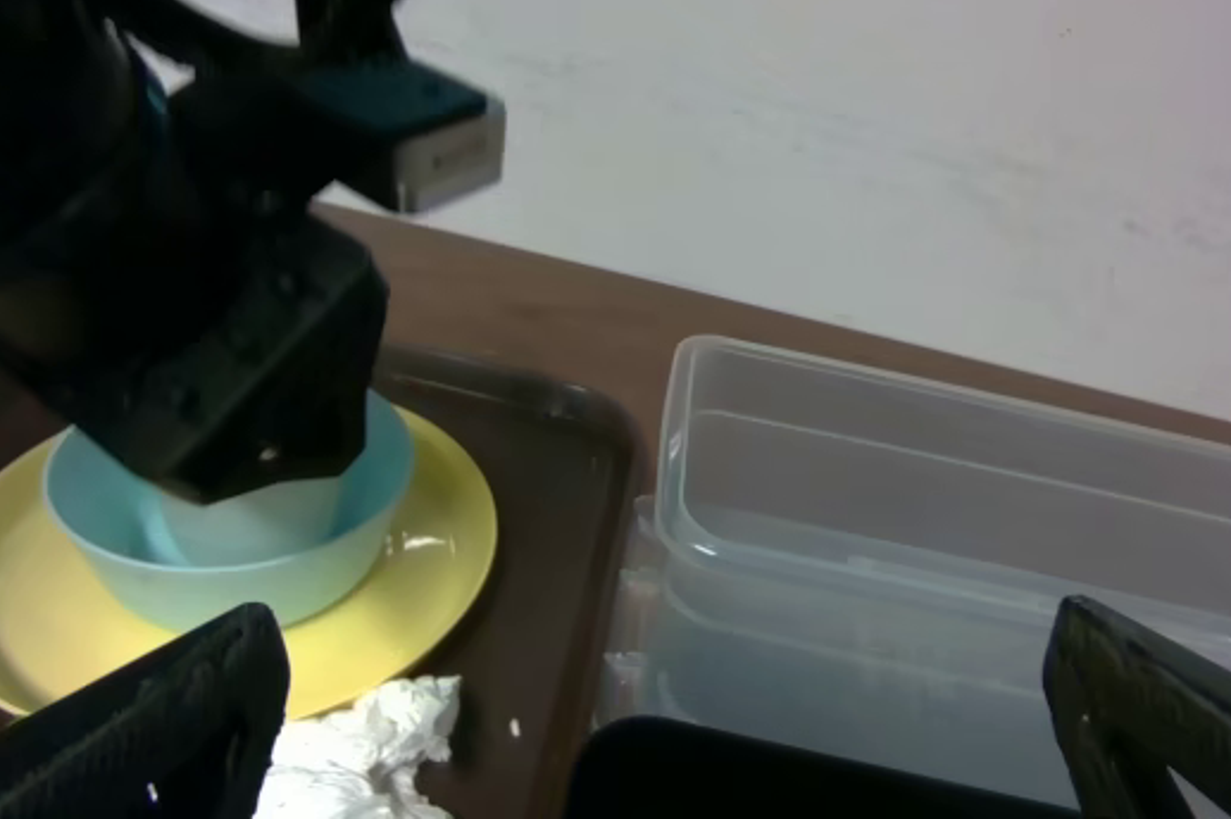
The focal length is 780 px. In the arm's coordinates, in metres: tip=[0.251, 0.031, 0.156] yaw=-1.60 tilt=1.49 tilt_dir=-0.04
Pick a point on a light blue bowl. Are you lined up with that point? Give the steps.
Light blue bowl: at (301, 582)
Spot straight below the gripper: below the picture
Error right in the picture: about -0.099 m
Error up in the picture: about 0.130 m
Picture right, in the arm's axes = (cos(yaw), sin(yaw)) = (cos(-1.60), sin(-1.60)) = (-0.029, -1.000)
Picture up, in the arm's axes = (-sin(yaw), cos(yaw)) = (1.000, -0.029)
Move = error right * picture right + error up * picture up = -0.099 * (-0.029, -1.000) + 0.130 * (1.000, -0.029) = (0.133, 0.095) m
Goal = tip + move = (0.251, 0.031) + (0.133, 0.095) = (0.384, 0.126) m
Length of the move = sqrt(0.133^2 + 0.095^2) = 0.163 m
Lined up (within 0.02 m)? 0.163 >= 0.02, so no
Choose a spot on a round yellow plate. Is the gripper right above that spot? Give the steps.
Round yellow plate: at (34, 632)
Spot straight below the gripper: below the picture
Error right in the picture: about -0.179 m
Error up in the picture: about 0.113 m
Picture right, in the arm's axes = (cos(yaw), sin(yaw)) = (cos(-1.60), sin(-1.60)) = (-0.029, -1.000)
Picture up, in the arm's axes = (-sin(yaw), cos(yaw)) = (1.000, -0.029)
Move = error right * picture right + error up * picture up = -0.179 * (-0.029, -1.000) + 0.113 * (1.000, -0.029) = (0.118, 0.176) m
Goal = tip + move = (0.251, 0.031) + (0.118, 0.176) = (0.369, 0.207) m
Length of the move = sqrt(0.118^2 + 0.176^2) = 0.212 m
Lined up (within 0.02 m)? 0.212 >= 0.02, so no
